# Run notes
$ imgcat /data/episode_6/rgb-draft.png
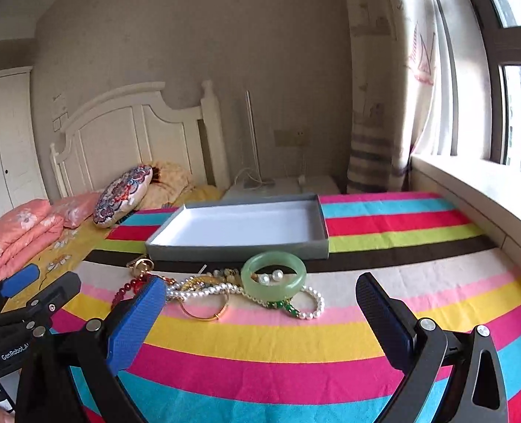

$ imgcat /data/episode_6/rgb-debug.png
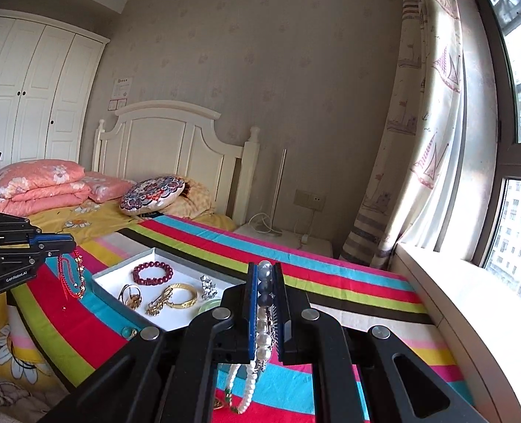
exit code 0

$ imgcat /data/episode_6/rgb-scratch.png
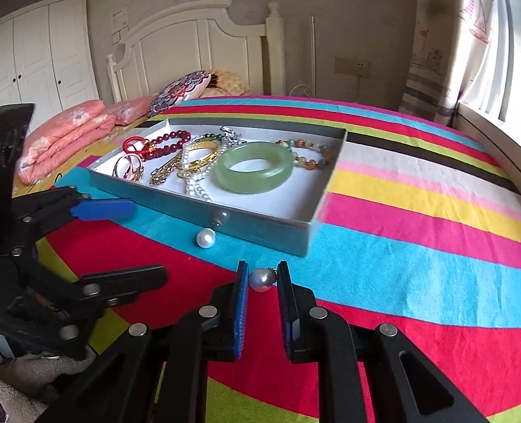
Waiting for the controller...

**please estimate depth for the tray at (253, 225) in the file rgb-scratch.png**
149mm

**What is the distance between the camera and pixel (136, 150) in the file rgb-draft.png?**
1187mm

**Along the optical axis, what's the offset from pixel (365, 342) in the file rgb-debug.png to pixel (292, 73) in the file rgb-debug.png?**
1131mm

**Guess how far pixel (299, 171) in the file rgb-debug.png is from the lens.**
1280mm

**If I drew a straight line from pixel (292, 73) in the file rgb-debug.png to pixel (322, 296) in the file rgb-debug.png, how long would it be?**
1270mm

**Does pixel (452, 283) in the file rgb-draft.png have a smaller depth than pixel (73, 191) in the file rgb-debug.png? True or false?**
true

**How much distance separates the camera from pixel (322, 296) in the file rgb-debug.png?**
439mm

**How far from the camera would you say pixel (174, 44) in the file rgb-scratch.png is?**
1114mm

